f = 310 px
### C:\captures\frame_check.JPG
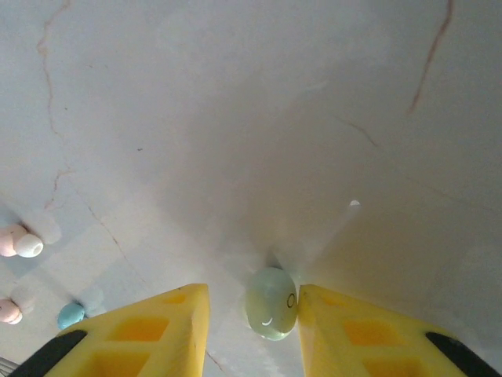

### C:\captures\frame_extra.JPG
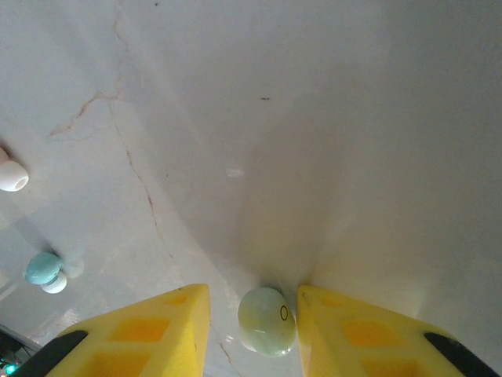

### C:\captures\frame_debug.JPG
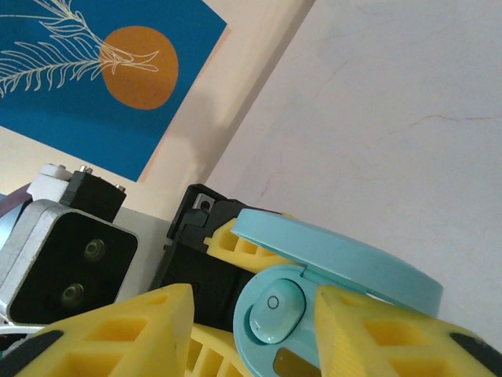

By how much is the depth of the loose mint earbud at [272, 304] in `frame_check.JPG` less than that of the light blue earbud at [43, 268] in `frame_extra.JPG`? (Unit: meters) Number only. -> 0.065
